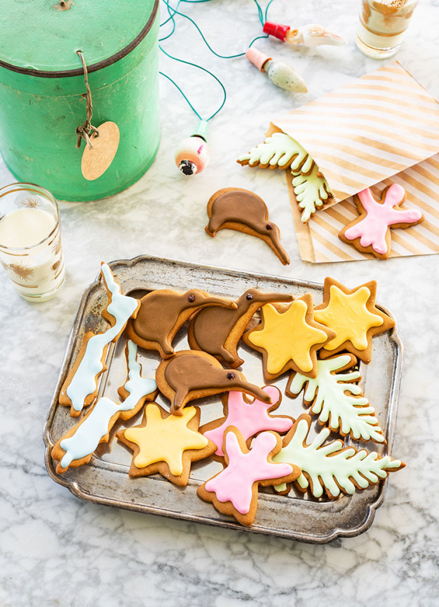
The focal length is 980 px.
Any idea how far the brown iced kiwi cookie at (199, 380) is from the new zealand map cookie at (97, 348)?
A. 4.6 centimeters
B. 2.1 centimeters
C. 9.9 centimeters
D. 21.4 centimeters
-> C.
Tell me the distance between the camera and the metal baking tray.
A. 85.4 centimeters
B. 129.3 centimeters
-> A.
I'd like the distance from the camera to the twine on tin.
A. 89.0 centimeters
B. 188.1 centimeters
C. 42.1 centimeters
-> A.
What's the range from the camera to the point at (435, 282)?
A. 68.4 centimeters
B. 99.7 centimeters
C. 46.9 centimeters
-> B.
How far are the twine on tin at (89, 111) and the metal baking tray at (184, 498) from each other?
A. 35.6 centimeters
B. 54.0 centimeters
C. 23.5 centimeters
D. 81.8 centimeters
-> A.
